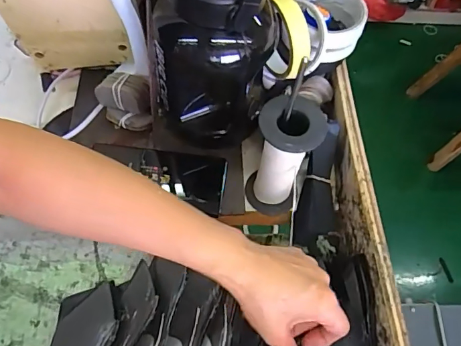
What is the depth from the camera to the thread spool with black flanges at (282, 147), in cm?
42.7
